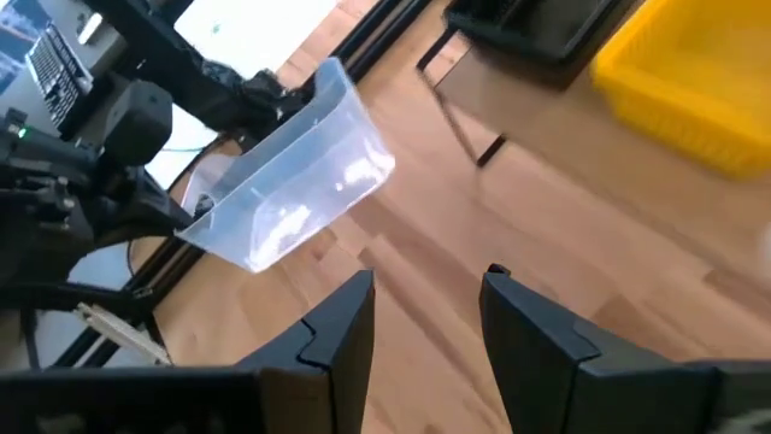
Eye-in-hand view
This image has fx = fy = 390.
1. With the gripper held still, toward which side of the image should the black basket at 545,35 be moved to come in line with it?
left
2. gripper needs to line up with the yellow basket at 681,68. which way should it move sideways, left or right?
right
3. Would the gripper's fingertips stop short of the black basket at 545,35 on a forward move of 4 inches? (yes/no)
Yes
